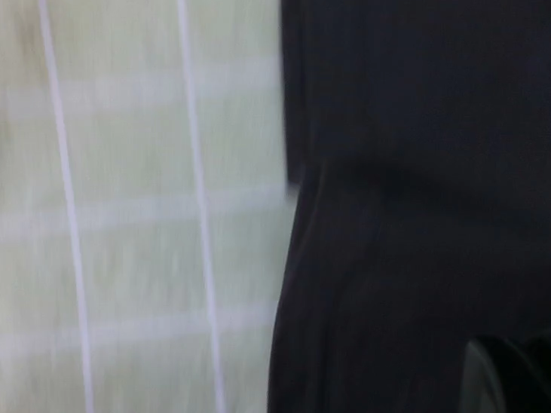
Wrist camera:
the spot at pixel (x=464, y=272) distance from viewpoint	24.6 cm
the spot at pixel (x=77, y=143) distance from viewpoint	24.4 cm
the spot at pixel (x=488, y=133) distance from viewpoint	24.0 cm
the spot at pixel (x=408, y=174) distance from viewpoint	24.3 cm
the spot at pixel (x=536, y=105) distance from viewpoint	23.8 cm
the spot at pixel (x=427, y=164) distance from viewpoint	24.2 cm
